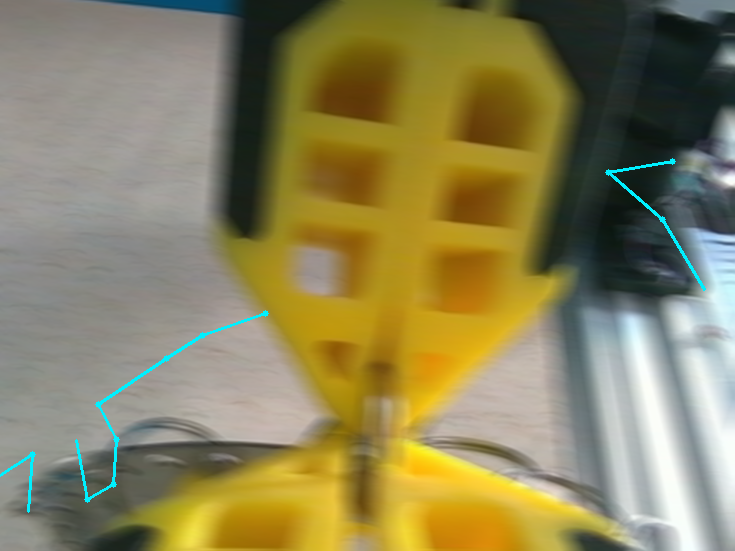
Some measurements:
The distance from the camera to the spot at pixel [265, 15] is 2.8 inches.
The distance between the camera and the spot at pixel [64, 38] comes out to 23.0 inches.
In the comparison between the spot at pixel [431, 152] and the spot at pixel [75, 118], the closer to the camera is the spot at pixel [431, 152].
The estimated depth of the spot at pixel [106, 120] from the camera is 19.3 inches.
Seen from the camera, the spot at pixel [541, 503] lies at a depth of 2.8 inches.
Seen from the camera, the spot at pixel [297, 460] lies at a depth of 3.2 inches.
